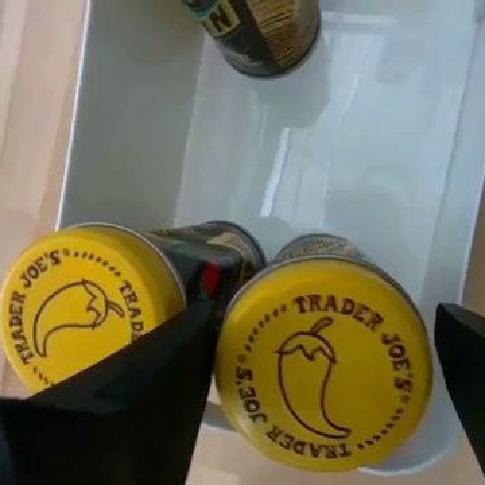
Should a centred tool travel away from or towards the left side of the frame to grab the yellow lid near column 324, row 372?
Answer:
away from
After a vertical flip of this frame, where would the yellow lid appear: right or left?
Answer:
right
